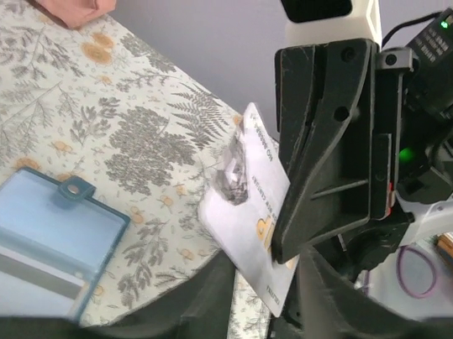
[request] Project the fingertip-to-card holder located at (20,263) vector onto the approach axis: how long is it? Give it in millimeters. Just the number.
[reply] 55
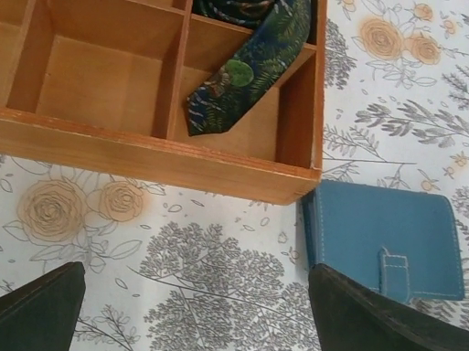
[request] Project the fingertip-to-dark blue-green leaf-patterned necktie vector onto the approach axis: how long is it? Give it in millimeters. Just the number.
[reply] 152
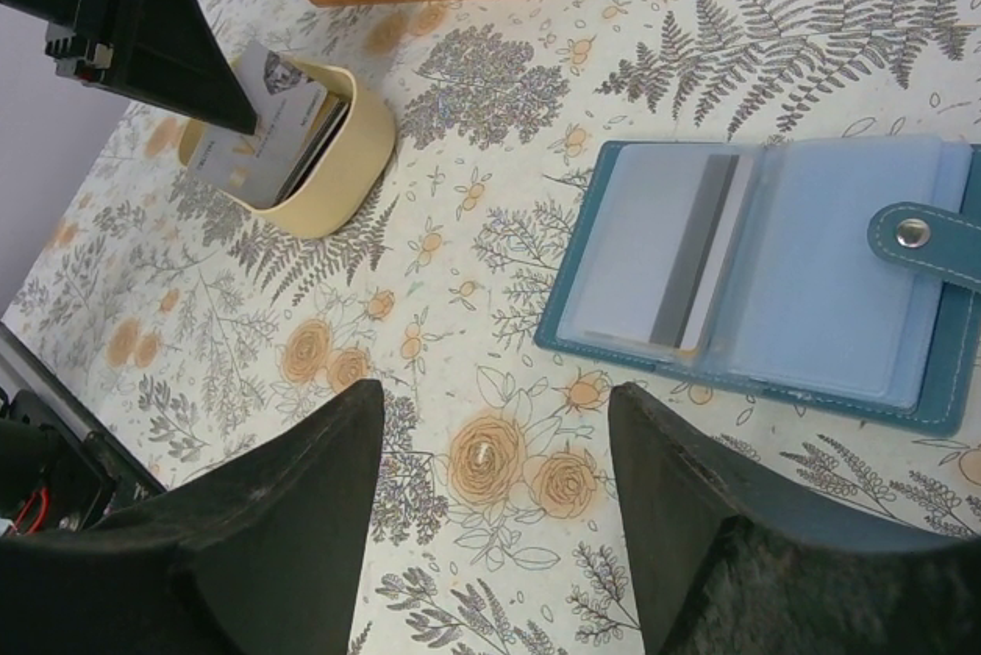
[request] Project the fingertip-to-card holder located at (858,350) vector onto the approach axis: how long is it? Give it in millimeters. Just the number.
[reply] 49
